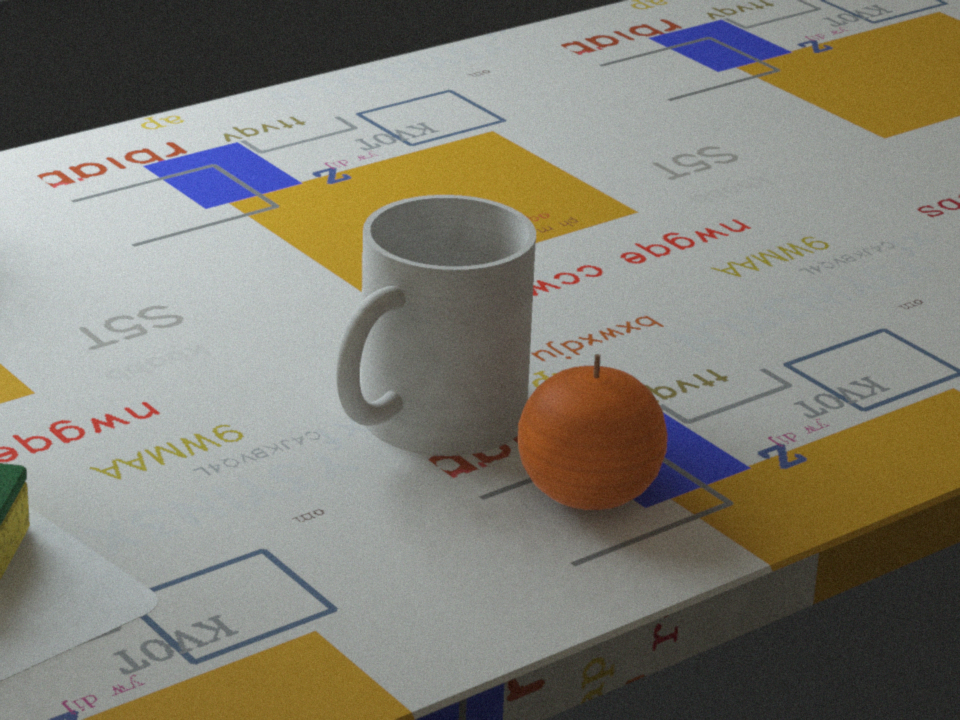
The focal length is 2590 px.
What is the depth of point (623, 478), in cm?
105.3
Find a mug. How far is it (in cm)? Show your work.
Location: (441, 325)
Endpoints: (428, 454), (441, 195)
Apparent span = sqrt((441 - 428)^2 + (454 - 195)^2) = 259 px
Physical span ≈ 11.5 cm
Depth = focal length * physical span / apparent span = 2590 * 11.5 / 259 = 115.0 cm
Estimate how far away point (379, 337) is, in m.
1.104
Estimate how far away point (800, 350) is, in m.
1.213
